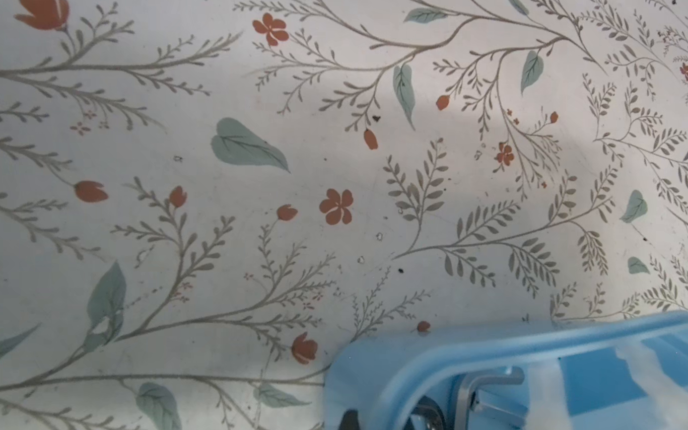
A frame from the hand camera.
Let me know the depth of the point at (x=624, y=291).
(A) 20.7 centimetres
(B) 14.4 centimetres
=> A
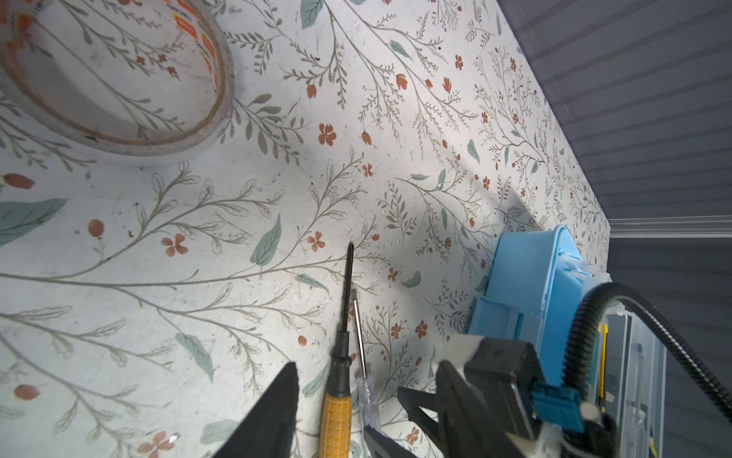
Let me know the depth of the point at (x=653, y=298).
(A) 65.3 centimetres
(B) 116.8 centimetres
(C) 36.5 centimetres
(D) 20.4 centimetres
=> A
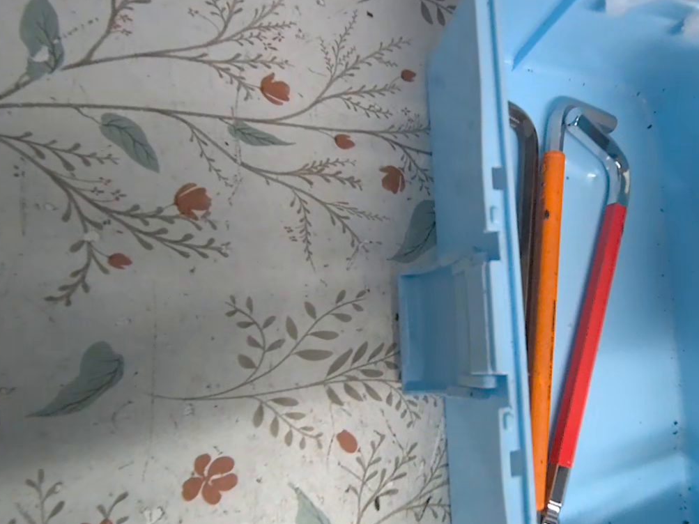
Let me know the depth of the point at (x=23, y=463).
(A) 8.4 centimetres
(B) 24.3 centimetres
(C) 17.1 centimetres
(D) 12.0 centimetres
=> C
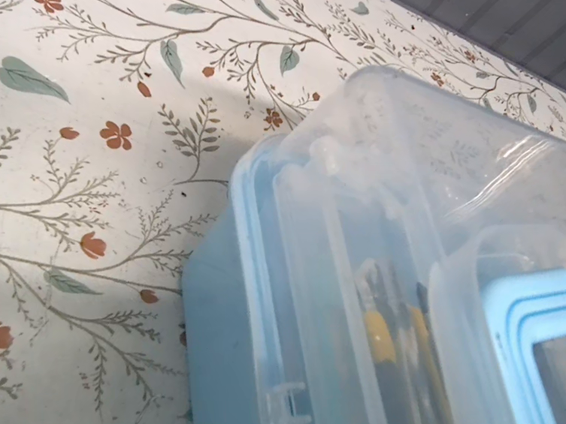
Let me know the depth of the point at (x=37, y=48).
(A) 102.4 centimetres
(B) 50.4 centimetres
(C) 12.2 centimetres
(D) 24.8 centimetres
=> D
